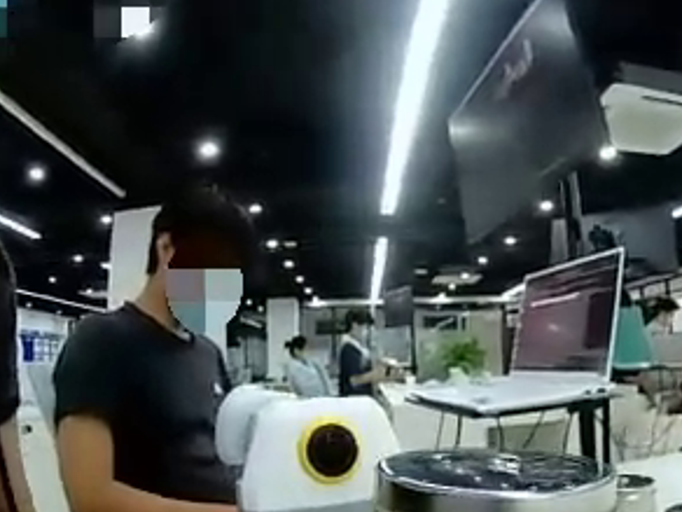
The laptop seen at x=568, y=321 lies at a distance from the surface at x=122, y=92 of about 13 feet.
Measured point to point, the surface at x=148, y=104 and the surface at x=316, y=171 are 6 feet apart.
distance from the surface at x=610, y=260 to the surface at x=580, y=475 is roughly 3 feet
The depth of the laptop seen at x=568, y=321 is 3 feet.
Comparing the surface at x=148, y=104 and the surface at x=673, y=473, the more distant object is the surface at x=148, y=104.
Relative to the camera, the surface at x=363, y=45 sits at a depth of 10 feet.
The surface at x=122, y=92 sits 12 feet from the camera.
